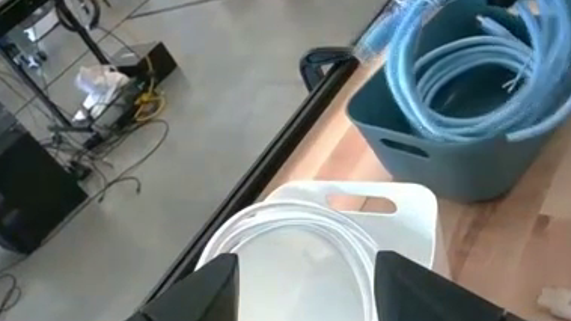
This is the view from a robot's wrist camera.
Operator: Say the depth of the point at (190,220). Answer in metres. No need to be exact.
Robot: 2.1 m
Operator: Find which of the point at (344,12) and the point at (543,223) lies farther from the camera.
Robot: the point at (344,12)
Operator: What's the camera's distance to the point at (142,145), in metres? No need to be exact.
Robot: 2.9 m
Operator: which is deeper the point at (83,143) or the point at (255,259)
Robot: the point at (83,143)
Operator: Camera distance of the point at (496,205), in metres? No need to be exact.
Robot: 0.4 m
Operator: What distance separates the point at (543,223) from the point at (255,259), in metres? No need to be exact.
Robot: 0.2 m
Operator: How much distance lies between the point at (496,205) and the point at (83,143), point to point, in metres? No need to be exact.
Robot: 3.1 m
